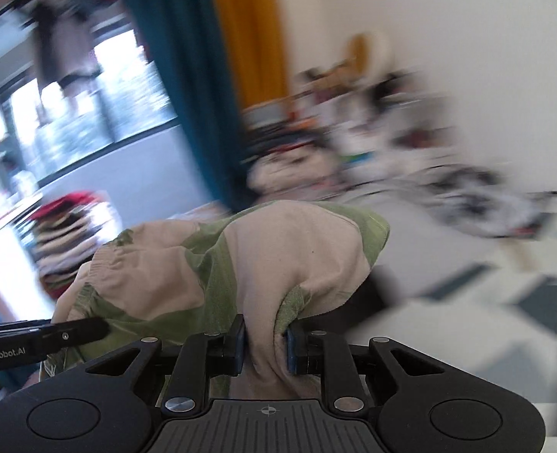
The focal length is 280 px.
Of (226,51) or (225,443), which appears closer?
(225,443)

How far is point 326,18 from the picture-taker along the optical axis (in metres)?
0.943

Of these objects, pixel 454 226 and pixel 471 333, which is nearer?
pixel 471 333

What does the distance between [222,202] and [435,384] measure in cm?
123.3

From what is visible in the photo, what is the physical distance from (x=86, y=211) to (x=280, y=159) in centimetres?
108.0

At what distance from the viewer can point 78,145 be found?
2235 millimetres

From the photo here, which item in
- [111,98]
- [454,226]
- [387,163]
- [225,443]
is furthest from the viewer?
[111,98]

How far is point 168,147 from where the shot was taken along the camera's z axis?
245.0cm

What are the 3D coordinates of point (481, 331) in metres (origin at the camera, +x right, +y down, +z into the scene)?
(0.259, 0.124, 0.277)

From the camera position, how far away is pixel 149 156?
7.942ft

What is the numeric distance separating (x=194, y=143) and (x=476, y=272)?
106.5cm

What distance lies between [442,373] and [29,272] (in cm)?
268.6

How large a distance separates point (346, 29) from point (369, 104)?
378 millimetres

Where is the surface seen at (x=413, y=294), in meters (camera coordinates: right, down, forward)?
(0.189, 0.091, 0.362)

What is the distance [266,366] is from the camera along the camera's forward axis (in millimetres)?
107

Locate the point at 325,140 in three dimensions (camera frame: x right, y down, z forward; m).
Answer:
(0.164, -0.297, 0.956)

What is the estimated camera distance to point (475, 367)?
0.240 m

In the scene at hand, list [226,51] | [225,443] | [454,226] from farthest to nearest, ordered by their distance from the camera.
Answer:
[226,51], [454,226], [225,443]

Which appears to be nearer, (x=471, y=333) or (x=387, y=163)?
(x=471, y=333)

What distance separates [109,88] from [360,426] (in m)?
2.954

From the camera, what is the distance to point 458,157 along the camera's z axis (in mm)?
683

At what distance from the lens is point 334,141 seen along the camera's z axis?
0.927m

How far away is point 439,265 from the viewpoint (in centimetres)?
38.9
